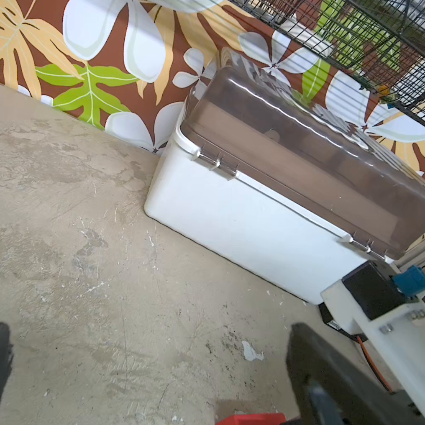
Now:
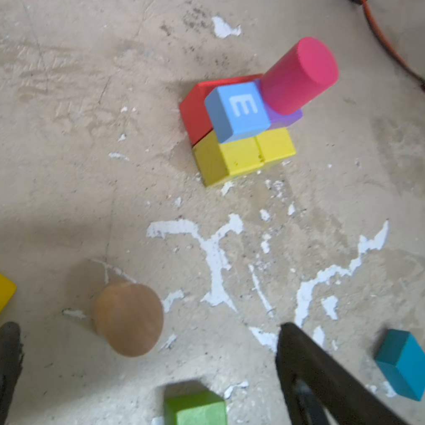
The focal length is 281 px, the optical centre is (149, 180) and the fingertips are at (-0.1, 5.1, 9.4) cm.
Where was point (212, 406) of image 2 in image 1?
out of view
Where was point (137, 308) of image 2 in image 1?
out of view
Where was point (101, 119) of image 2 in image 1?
out of view
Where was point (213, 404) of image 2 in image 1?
out of view
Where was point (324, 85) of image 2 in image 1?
out of view
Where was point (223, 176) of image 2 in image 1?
out of view
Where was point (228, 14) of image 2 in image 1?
[254, 340]
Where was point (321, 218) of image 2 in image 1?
out of view
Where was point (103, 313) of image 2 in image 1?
out of view
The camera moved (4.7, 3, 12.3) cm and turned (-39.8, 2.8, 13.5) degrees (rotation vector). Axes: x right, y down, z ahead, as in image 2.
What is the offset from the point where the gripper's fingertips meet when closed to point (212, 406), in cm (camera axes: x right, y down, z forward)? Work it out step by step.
Match in image 1: out of view, so can't triangulate
Estimated depth ≈ 14.5 cm
Right of the camera ≈ 3.3 cm
Down from the camera ≈ 10.9 cm
From the fingertips = (right, down, depth) - fingertips = (3.3, 10.9, 14.5) - (-0.1, 5.1, 9.4) = (3.4, 5.8, 5.1) cm
Is that point where the fingertips would close? no
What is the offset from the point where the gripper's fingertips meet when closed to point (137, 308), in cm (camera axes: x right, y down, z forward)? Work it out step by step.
Match in image 1: out of view, so can't triangulate
Estimated depth ≈ 13.0 cm
Right of the camera ≈ -0.6 cm
Down from the camera ≈ 5.5 cm
From the fingertips = (right, down, depth) - fingertips = (-0.6, 5.5, 13.0) - (-0.1, 5.1, 9.4) = (-0.5, 0.4, 3.6) cm
Is that point where the fingertips would close? no
